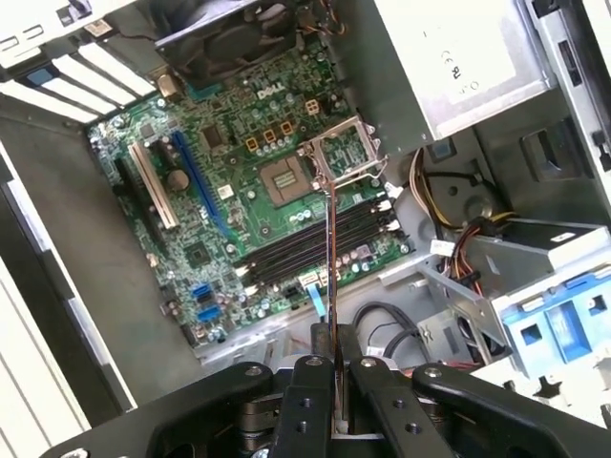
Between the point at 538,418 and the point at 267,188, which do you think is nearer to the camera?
the point at 538,418

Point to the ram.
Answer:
[329, 253]

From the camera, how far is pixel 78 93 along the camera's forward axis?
30.4 centimetres

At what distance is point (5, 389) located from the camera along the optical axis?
1.319 ft

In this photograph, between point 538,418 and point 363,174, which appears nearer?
point 538,418

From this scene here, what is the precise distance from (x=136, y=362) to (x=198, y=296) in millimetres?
95

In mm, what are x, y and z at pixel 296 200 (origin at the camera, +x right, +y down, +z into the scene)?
(-10, -32, 373)

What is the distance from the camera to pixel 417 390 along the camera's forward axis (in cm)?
10.6

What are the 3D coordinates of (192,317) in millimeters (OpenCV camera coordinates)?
(-116, 85, 382)

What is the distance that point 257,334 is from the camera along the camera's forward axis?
0.392 m

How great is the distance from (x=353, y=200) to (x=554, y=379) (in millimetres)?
215

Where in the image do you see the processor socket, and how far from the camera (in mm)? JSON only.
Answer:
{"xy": [286, 182], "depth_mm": 370}

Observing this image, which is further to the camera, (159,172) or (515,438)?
(159,172)

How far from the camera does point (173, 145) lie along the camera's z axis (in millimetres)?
364

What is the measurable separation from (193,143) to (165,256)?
115 millimetres

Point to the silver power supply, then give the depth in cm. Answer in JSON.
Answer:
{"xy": [458, 68], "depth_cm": 22.5}

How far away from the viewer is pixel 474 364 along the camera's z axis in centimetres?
34.0

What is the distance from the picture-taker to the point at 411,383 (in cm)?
10.8

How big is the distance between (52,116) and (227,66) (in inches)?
6.27

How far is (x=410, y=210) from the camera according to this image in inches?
15.14
